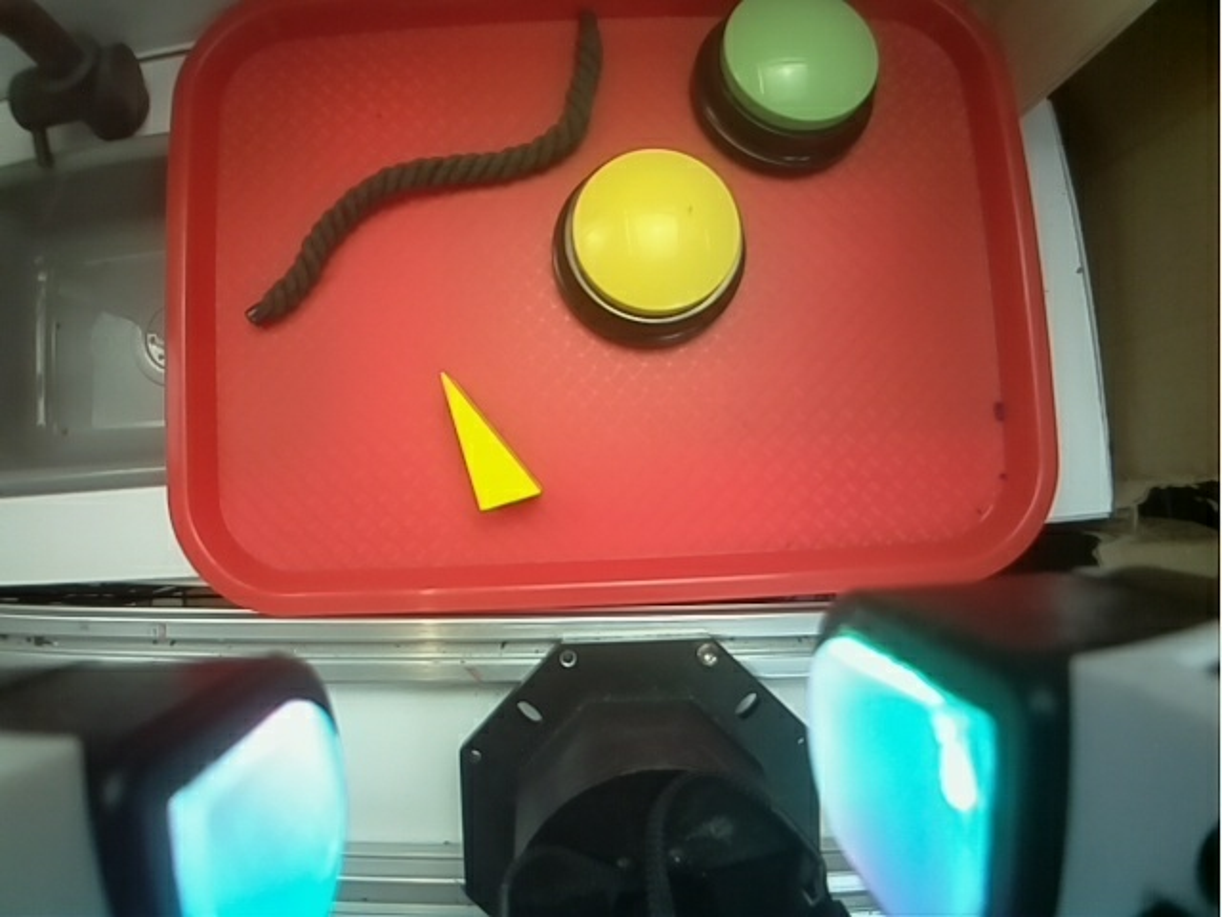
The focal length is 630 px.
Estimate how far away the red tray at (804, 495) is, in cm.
31.3
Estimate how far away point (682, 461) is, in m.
0.307
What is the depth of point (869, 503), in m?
0.309
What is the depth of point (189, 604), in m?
0.306
